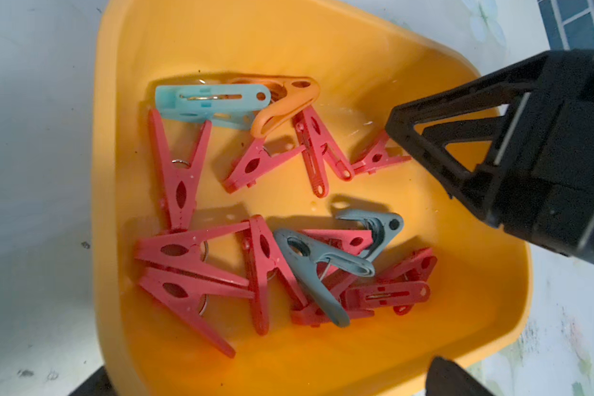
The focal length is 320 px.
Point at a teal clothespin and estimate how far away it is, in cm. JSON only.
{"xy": [224, 106], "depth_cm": 16.7}
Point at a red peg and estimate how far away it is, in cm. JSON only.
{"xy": [176, 289], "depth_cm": 14.7}
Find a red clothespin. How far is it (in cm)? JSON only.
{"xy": [179, 179], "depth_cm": 15.3}
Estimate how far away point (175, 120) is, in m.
0.166
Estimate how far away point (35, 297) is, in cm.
12.6
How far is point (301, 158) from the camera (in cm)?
20.2
